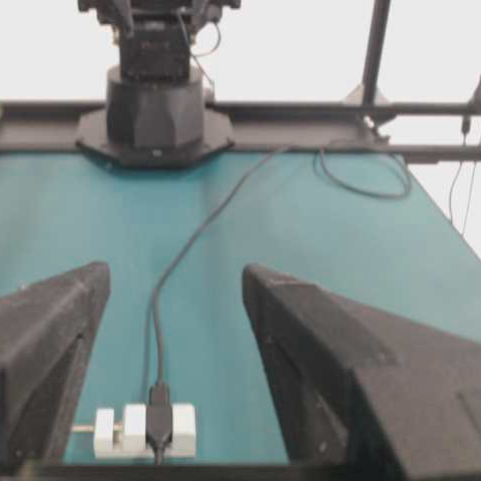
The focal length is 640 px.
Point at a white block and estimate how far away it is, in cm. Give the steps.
Pixel: (104, 421)
Edge pixels: (103, 409), (103, 452)
Size in pixels = 452 − 409 = 43 px
Actual size ≈ 2.5 cm
Depth = focal length × actual size / size in pixels = 640 × 2.5 / 43 = 37.2 cm
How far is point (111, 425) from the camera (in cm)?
36.8
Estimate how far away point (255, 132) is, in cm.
86.2
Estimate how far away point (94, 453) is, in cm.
36.9
